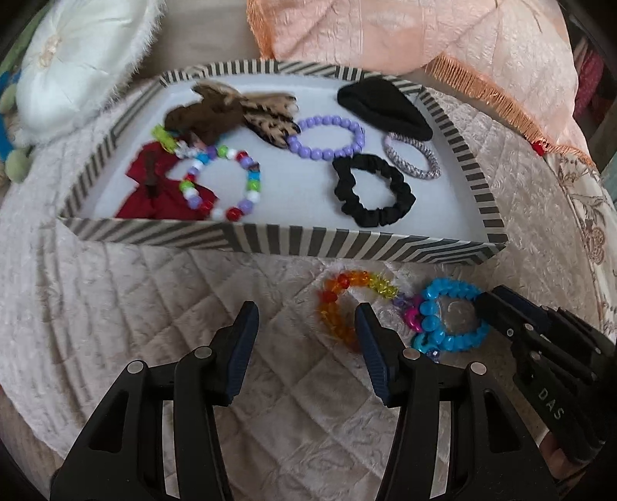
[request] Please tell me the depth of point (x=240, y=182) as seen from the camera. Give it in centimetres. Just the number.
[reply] 16.4
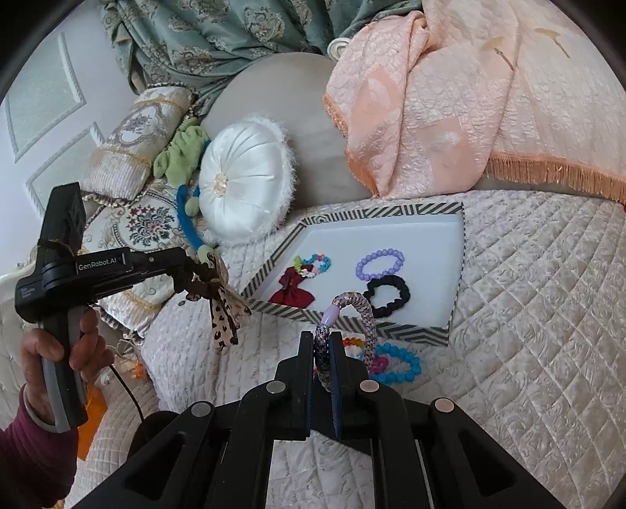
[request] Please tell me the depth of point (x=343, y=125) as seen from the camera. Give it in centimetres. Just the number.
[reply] 47.3
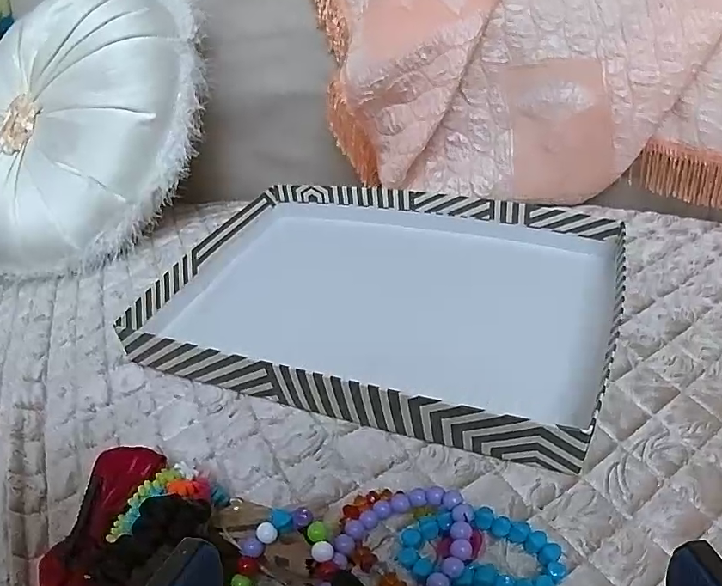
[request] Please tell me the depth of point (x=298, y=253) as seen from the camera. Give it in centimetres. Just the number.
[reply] 46.9
